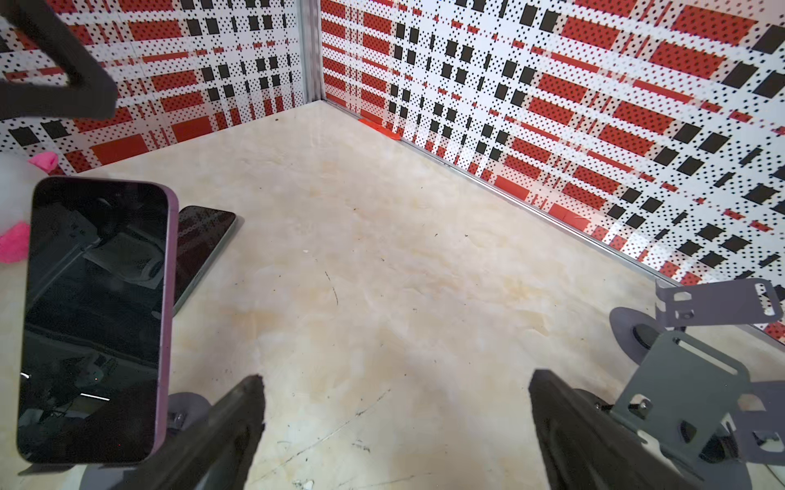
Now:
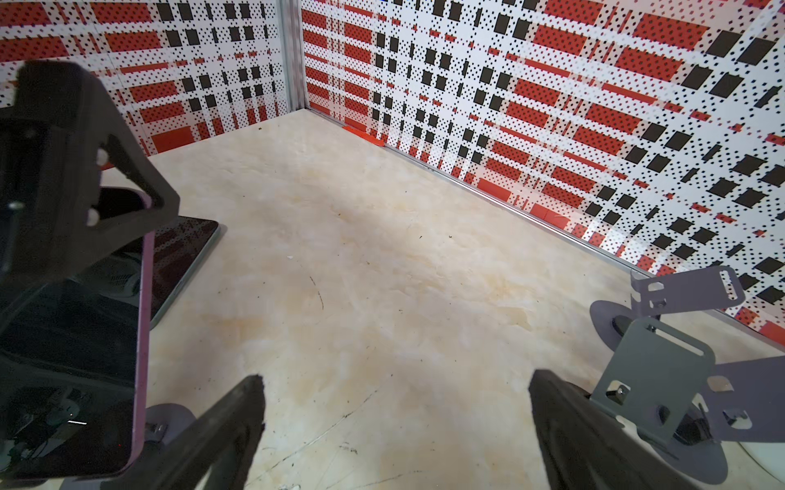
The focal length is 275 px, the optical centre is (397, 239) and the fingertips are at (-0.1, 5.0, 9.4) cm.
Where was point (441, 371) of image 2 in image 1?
[455, 373]
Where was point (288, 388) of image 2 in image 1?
[302, 383]
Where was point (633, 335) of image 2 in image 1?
[661, 349]
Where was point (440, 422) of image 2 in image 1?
[453, 425]
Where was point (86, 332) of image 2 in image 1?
[109, 313]
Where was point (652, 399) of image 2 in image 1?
[676, 415]
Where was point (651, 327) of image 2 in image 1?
[675, 339]
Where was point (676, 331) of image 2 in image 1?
[702, 345]
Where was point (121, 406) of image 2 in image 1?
[145, 387]
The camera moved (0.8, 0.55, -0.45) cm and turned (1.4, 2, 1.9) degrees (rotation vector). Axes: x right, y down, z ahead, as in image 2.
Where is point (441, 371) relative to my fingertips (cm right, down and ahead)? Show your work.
In image 1: (455, 373)
Lens distortion: small
Without the rotation = (455, 373) rotated by (-1.4, -2, -1.9) degrees = (450, 379)
Disparity in x = 450 - 441 = 9 px, too small to triangulate
Estimated depth ≈ 28.3 cm
Right of the camera ≈ 4.5 cm
Down from the camera ≈ 12.8 cm
Offset = (right, down, depth) - fingertips = (4.5, 12.8, 28.3) - (-0.1, 5.0, 9.4) = (4.6, 7.8, 18.9) cm
Would the fingertips close on that exact spot? no
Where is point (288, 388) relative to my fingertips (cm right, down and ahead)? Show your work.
In image 1: (302, 383)
Lens distortion: small
Without the rotation = (302, 383) rotated by (-1.4, -2, -1.9) degrees = (295, 397)
Disparity in y = 397 - 388 = 9 px, too small to triangulate
Estimated depth ≈ 25.1 cm
Right of the camera ≈ -10.0 cm
Down from the camera ≈ 12.9 cm
Offset = (right, down, depth) - fingertips = (-10.0, 12.9, 25.1) - (-0.1, 5.0, 9.4) = (-9.9, 7.9, 15.7) cm
Would the fingertips close on that exact spot? no
